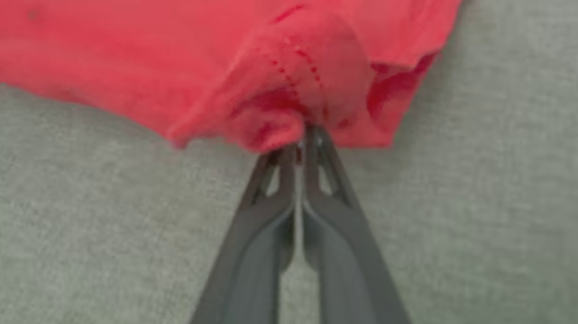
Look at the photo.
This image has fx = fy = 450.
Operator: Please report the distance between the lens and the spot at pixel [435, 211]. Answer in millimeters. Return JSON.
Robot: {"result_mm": 153}
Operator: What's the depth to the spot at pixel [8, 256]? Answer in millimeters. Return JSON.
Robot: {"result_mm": 165}
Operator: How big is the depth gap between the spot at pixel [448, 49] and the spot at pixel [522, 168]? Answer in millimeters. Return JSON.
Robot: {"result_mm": 29}
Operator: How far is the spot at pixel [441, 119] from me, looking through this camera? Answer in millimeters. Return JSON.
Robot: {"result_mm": 170}
